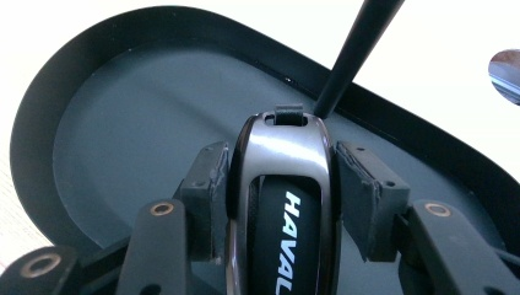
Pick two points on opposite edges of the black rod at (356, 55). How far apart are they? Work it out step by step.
Actual size ≈ 1.1 cm
Edge pixels: (343, 47), (364, 61)
Size in pixels = √((364 − 343)² + (61 − 47)²) = 25 px
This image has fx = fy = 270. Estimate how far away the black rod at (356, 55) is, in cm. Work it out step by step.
Distance from the camera = focal length × actual size ÷ size in pixels = 270 × 1.1 ÷ 25 = 11.9 cm
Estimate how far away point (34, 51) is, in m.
0.190
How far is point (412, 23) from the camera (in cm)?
20.4
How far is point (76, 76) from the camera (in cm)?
17.3
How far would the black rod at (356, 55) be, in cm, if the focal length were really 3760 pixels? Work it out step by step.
Distance from the camera = focal length × actual size ÷ size in pixels = 3760 × 1.1 ÷ 25 = 165.4 cm
